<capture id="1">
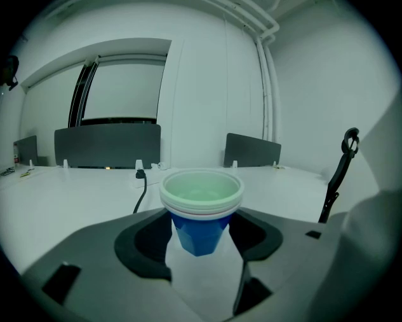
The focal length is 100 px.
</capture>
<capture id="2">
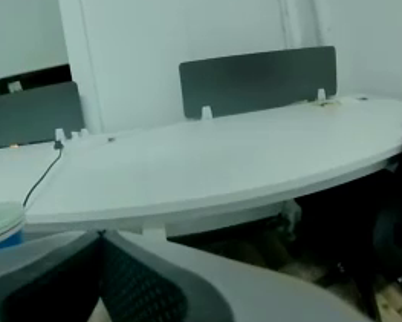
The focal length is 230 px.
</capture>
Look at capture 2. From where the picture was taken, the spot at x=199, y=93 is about 37.6 inches away.
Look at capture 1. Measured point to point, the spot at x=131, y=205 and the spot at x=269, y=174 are 28.7 inches apart.
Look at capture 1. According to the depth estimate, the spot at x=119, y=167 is 17.6 inches from the camera.
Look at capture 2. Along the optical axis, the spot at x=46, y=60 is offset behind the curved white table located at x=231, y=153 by 11.2 inches.
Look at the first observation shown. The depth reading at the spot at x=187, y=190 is 3.9 inches.
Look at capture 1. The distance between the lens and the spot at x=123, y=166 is 17.6 inches.
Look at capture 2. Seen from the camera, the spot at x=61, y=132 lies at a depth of 33.1 inches.
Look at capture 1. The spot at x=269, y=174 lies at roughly 22.1 inches from the camera.
